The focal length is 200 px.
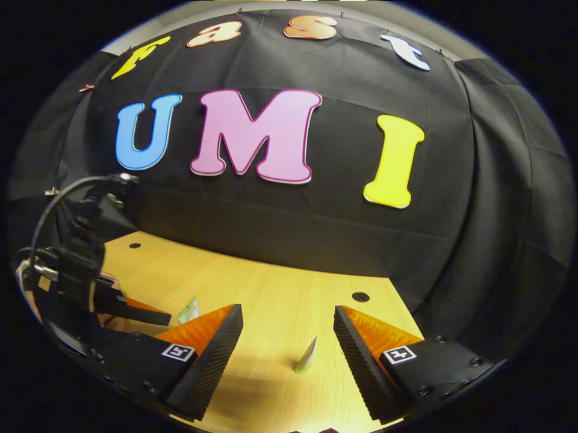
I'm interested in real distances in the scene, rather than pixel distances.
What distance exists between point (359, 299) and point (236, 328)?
50.5 centimetres

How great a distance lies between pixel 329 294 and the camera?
1.747ft

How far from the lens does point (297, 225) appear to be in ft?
1.959

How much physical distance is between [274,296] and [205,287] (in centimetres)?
20.2

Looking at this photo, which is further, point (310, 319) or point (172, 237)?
point (172, 237)

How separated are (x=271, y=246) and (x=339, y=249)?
8.92 inches

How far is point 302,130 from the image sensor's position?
0.507 metres

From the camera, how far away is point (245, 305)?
0.441m

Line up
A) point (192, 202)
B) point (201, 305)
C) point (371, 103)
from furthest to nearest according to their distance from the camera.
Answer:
point (192, 202), point (371, 103), point (201, 305)

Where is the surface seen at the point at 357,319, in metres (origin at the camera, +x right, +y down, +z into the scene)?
(0.048, 0.082, 0.113)

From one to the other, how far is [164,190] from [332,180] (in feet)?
1.909

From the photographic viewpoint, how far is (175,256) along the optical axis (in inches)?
23.76

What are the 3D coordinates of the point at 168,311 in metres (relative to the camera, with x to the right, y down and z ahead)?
(-0.288, 0.257, 0.344)

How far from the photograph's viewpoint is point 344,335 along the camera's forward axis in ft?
0.343

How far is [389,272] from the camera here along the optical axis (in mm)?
618

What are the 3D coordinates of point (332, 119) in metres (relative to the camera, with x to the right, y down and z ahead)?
(0.128, -0.324, 0.495)

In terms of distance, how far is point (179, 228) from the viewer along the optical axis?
65.7 cm

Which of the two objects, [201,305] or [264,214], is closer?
[201,305]

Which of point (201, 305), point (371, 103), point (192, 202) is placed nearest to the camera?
point (201, 305)

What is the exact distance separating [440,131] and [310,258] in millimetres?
711

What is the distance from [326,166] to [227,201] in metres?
0.330

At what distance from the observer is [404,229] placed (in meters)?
0.561
